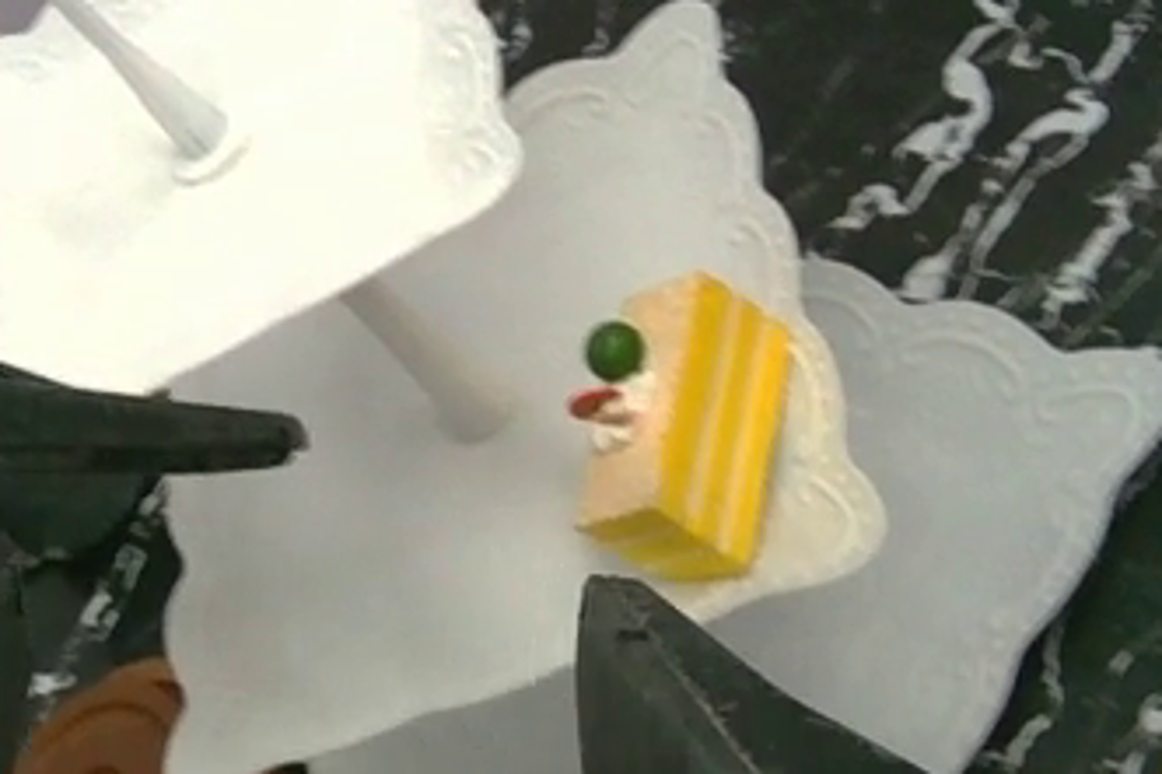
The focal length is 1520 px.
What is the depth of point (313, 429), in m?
0.453
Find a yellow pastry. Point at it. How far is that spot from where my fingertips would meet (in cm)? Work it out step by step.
Where the fingertips would meet: pixel (290, 609), depth ~ 14.9 cm
Yellow pastry: pixel (691, 358), depth ~ 35.0 cm
Forward = object depth - fingertip depth = 35.0 - 14.9 = 20.1 cm
Right of the fingertips ~ 8.2 cm
Down from the fingertips ~ -3.4 cm
Distance = sqrt(forward**2 + right**2 + down**2) = sqrt(20.1**2 + 8.2**2 + (-3.4)**2) = 22.0 cm
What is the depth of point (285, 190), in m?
0.315
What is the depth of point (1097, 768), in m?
0.416
